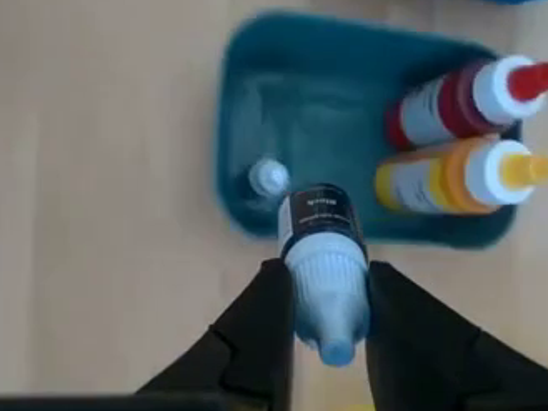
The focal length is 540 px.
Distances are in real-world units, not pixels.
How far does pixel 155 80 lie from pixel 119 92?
0.020 meters

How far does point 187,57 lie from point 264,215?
0.096 metres

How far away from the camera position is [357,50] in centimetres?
27.2

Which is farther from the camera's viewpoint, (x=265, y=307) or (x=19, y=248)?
(x=19, y=248)

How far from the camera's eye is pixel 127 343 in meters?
0.276

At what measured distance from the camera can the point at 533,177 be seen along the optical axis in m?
0.212

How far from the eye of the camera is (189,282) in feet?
0.937

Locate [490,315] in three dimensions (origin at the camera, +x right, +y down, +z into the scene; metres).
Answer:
(0.133, 0.068, 0.332)

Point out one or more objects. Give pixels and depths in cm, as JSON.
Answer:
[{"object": "grey tray", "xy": [300, 97], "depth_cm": 30.2}, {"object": "small bottle", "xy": [323, 268], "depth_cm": 10.2}]

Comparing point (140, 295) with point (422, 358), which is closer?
point (422, 358)

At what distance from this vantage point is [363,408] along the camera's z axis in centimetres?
30.3

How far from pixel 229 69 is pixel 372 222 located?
0.392 ft

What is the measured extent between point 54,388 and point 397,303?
0.234m

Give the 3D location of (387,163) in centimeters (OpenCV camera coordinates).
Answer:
(6.4, -2.4, 30.4)

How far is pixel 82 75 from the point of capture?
27.4cm

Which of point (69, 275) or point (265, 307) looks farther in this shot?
point (69, 275)

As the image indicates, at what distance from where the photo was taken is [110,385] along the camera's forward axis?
0.898 feet

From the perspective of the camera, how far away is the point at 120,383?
0.275 metres
